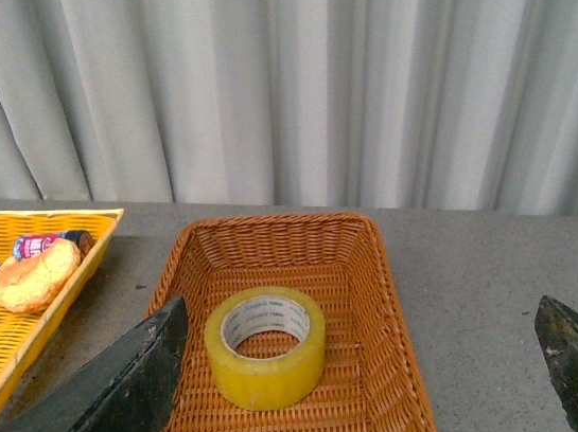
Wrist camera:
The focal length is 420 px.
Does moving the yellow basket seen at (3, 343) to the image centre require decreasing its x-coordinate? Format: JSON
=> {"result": "no"}
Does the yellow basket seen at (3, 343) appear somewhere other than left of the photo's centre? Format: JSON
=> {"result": "no"}
